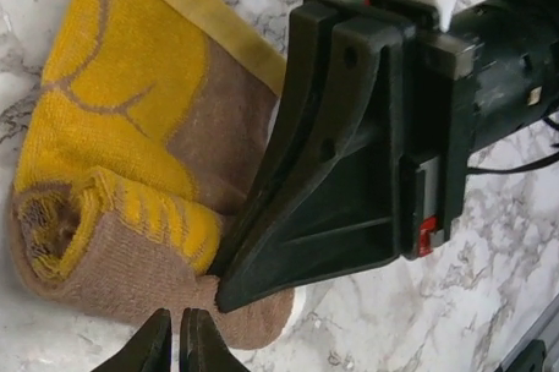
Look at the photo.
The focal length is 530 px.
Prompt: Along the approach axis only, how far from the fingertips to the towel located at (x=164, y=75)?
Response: Around 12.5 centimetres forward.

